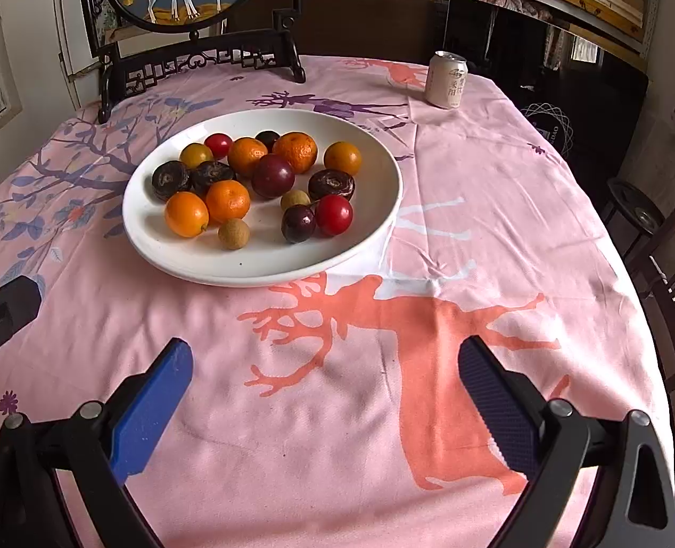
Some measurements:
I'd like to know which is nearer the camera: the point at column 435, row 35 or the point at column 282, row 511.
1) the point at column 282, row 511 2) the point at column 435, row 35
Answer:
1) the point at column 282, row 511
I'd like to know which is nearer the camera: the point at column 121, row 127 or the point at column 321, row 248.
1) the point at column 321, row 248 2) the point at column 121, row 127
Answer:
1) the point at column 321, row 248
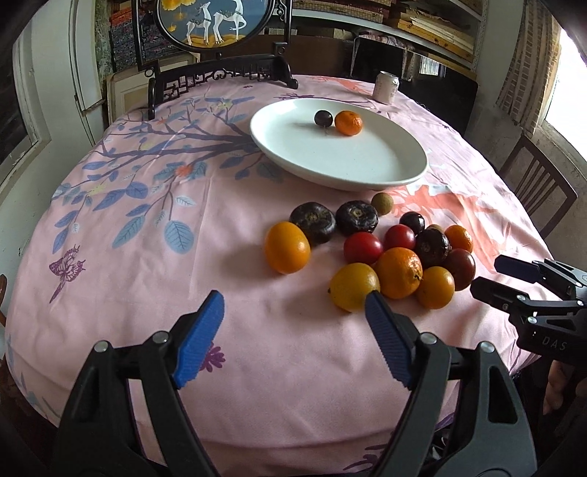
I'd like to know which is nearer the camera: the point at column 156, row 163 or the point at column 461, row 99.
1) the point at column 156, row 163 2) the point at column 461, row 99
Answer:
1) the point at column 156, row 163
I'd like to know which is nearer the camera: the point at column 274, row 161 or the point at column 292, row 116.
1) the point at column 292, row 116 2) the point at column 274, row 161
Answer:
2) the point at column 274, row 161
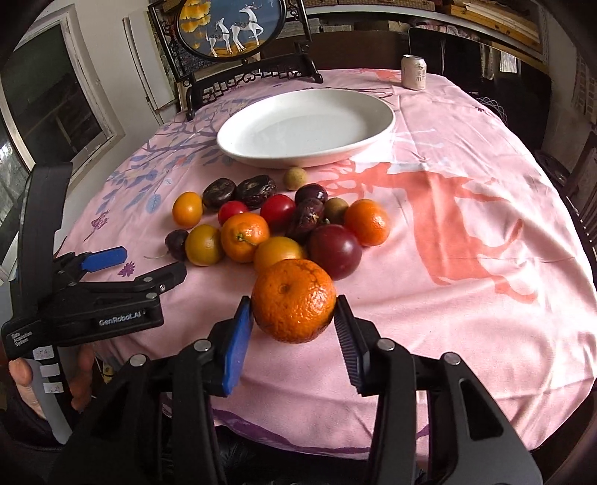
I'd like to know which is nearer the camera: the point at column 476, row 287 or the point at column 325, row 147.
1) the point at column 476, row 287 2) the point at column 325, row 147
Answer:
1) the point at column 476, row 287
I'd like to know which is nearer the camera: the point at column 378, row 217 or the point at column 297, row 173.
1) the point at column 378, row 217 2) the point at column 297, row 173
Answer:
1) the point at column 378, row 217
